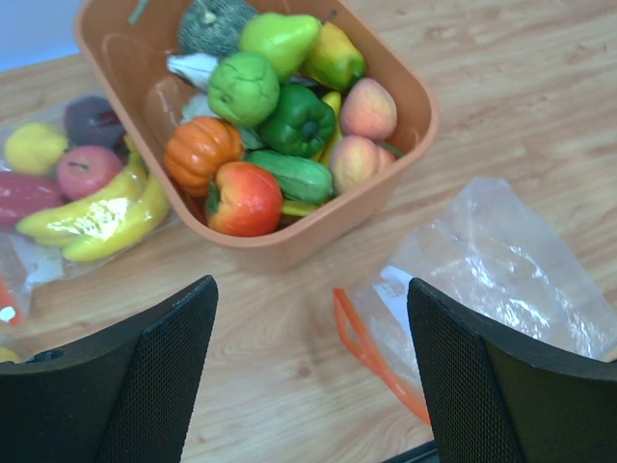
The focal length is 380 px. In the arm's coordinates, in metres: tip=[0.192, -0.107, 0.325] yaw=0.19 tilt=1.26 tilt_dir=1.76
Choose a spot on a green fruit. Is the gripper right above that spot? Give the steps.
Green fruit: pixel (243, 87)
Where the gripper would land: (313, 357)
Error right in the image: about -0.065 m
Error up in the image: about 0.215 m
Image right, in the arm's axes = (cos(yaw), sin(yaw)) = (cos(0.19), sin(0.19)) = (0.982, 0.189)
Image up, in the arm's axes = (-sin(yaw), cos(yaw)) = (-0.189, 0.982)
Move = error right * image right + error up * image up = -0.065 * (0.982, 0.189) + 0.215 * (-0.189, 0.982) = (-0.104, 0.199) m
Goal = tip + move = (0.192, -0.107) + (-0.104, 0.199) = (0.088, 0.092) m
Distance to move = sqrt((-0.104)^2 + 0.199^2) = 0.225 m
Lined up (within 0.02 m)? 0.225 >= 0.02, so no
